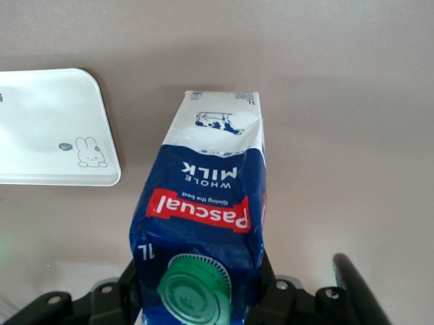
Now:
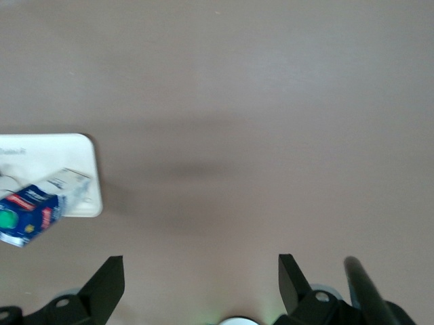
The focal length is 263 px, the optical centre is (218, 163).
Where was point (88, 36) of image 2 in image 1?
out of view
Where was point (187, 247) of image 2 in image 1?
hidden
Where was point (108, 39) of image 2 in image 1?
out of view
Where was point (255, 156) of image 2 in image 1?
[353, 99]
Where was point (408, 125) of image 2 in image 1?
out of view
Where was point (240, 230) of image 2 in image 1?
[312, 203]
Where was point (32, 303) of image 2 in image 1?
[53, 273]
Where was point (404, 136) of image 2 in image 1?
out of view
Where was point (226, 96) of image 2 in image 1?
out of view
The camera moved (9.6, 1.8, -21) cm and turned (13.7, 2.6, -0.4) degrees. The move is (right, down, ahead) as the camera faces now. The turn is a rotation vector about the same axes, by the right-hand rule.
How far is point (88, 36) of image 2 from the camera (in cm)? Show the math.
Match in image 1: out of view, so can't triangulate
Estimated depth ≈ 57.6 cm
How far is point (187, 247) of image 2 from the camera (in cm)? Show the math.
Match in image 1: hidden, so can't triangulate
Estimated depth ≈ 69.5 cm
